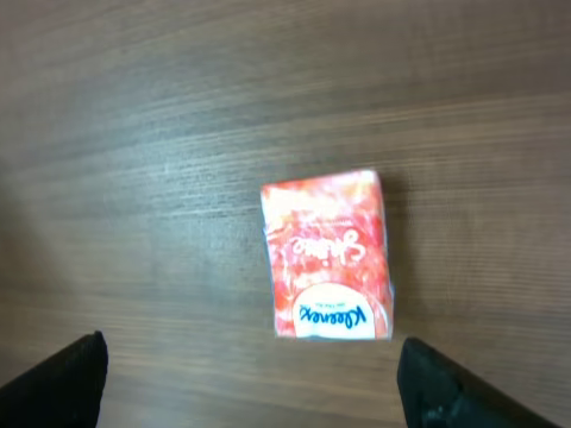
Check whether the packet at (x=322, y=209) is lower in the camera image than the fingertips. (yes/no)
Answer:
No.
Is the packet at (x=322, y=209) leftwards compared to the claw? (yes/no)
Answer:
no
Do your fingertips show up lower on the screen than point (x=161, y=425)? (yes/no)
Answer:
No.
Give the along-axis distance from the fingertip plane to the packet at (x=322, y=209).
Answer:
About 86 millimeters along the axis.
